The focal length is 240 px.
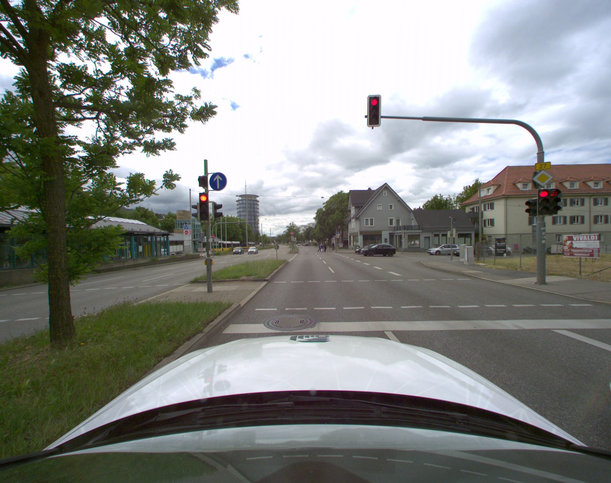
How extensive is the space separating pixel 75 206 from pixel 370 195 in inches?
1895

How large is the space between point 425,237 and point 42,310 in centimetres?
4268

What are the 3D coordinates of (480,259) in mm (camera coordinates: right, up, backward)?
(12250, -1251, -16859)

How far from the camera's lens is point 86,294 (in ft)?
28.8

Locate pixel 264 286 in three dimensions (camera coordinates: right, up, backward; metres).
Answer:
(-1.51, -1.63, -8.91)

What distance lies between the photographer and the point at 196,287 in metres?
8.71

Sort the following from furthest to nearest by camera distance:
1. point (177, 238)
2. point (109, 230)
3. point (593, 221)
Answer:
point (177, 238)
point (593, 221)
point (109, 230)

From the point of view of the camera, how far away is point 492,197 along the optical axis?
41.1 m

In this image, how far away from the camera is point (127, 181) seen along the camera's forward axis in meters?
4.01

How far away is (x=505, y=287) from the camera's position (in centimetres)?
811

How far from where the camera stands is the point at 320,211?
60.6 m

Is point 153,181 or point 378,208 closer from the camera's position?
point 153,181

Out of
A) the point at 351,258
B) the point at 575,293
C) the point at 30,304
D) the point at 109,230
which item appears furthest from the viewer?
the point at 351,258

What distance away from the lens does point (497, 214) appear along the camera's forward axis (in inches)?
1613

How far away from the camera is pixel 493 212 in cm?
4200

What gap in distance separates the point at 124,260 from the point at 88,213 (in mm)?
21168

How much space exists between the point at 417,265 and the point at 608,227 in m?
48.0

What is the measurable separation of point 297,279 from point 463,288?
610cm

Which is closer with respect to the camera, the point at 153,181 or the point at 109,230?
the point at 109,230

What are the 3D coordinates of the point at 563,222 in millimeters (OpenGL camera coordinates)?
(42396, 3109, -39400)

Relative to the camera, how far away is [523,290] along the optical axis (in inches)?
298

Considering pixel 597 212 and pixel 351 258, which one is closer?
pixel 351 258

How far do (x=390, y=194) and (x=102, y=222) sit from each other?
44776mm
